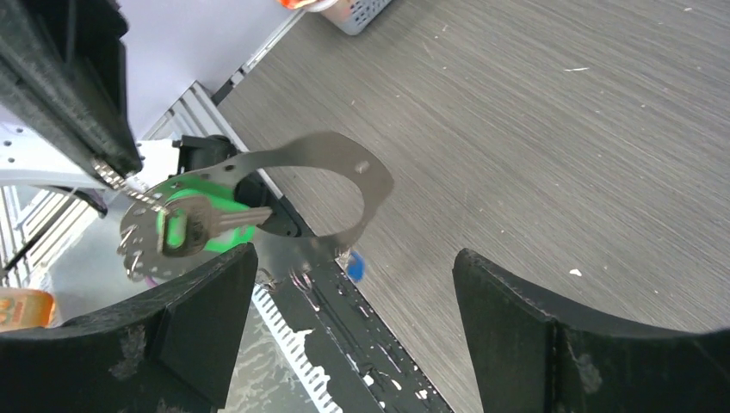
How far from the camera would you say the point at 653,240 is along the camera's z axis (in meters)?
0.363

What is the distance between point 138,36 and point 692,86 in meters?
0.764

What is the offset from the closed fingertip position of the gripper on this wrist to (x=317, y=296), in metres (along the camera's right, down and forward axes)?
(-0.053, 0.093, 0.334)

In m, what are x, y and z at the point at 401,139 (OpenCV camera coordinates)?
(0.055, -0.096, 0.504)

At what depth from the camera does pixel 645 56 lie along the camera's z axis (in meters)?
0.414

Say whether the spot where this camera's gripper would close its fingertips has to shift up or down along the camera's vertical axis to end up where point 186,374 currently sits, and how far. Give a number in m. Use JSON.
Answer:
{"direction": "down", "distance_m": 0.023}

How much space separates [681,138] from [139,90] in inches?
31.29

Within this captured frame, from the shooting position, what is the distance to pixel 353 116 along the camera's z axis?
54.6 centimetres

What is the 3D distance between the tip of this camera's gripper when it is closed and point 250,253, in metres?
0.041

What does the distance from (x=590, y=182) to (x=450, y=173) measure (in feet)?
0.496

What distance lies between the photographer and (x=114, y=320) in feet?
0.247

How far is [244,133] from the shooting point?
24.55 inches

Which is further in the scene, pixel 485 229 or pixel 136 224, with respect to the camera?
pixel 485 229

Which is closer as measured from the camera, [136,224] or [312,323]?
[136,224]

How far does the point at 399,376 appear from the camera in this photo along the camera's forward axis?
0.417m

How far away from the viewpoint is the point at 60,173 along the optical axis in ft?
1.274

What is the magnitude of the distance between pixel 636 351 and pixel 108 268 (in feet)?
2.563

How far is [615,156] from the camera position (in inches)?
15.62

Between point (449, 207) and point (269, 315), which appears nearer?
point (449, 207)

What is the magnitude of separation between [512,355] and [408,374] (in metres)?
0.352

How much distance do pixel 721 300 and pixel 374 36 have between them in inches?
20.59

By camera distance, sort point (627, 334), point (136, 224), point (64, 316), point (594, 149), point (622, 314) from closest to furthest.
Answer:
point (627, 334)
point (136, 224)
point (622, 314)
point (594, 149)
point (64, 316)

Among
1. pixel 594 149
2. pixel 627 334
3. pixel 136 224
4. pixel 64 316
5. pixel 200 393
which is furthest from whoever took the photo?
pixel 64 316

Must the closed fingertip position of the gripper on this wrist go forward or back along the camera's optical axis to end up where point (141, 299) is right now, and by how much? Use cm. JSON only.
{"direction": "back", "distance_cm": 5.7}

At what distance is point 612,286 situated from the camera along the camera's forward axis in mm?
365

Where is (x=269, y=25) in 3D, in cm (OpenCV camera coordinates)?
(-17.8, -36.2, 72.1)

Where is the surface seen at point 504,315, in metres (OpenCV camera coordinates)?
(0.039, 0.028, 0.099)
